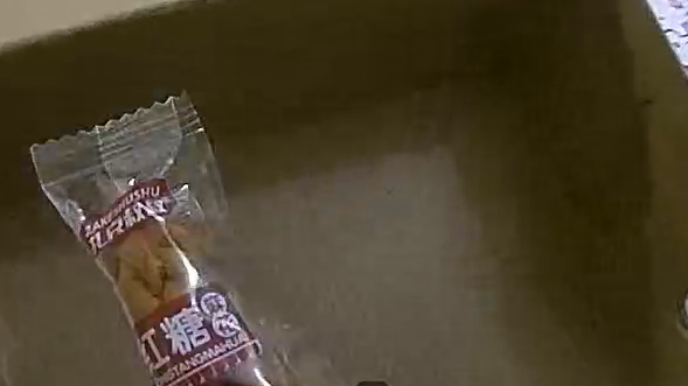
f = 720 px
### Which way should someone move the red label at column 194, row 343 so it appears centred left-to-right in the photo, with the camera unchanged?
Right

### In the image, is the cardboard box at column 467, row 148 down or up with respect to the red label?
Up

### In comparison with the cardboard box at column 467, row 148, is the red label positioned left or right in the photo?
Left

### The cardboard box at column 467, row 148 is where the red label needs to go. Does it have to move closer to the camera or farther from the camera?
Farther

